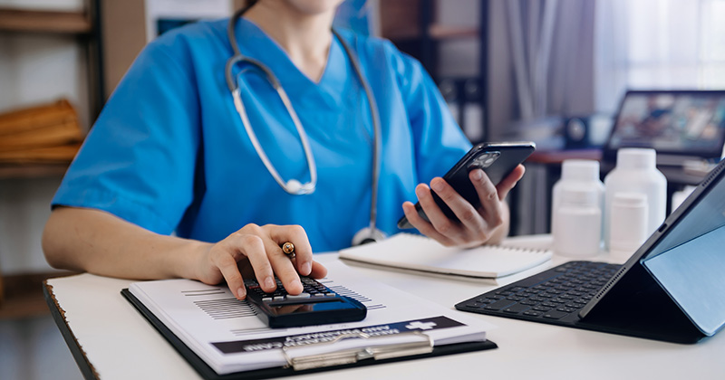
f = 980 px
The notebook page sits 1008 millimetres from the camera.
The camera sees the smartphone at (x=478, y=159) at a depth of 911 millimetres.
In camera coordinates, the black calculator at (x=303, y=305) has a depth of 771 millimetres.
